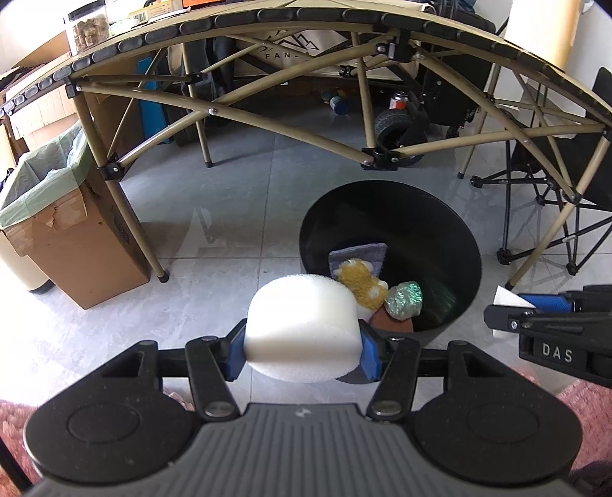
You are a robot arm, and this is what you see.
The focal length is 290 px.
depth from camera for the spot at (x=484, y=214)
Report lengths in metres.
Roughly 0.733 m from the viewpoint.
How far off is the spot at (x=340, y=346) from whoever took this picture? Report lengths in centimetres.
11.6 cm or so.
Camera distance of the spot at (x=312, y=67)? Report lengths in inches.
Its depth is about 10.0 in.
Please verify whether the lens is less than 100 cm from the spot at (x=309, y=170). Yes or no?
yes
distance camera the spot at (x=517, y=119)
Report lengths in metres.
Close to 1.176 m.
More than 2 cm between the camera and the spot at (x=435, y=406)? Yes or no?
yes
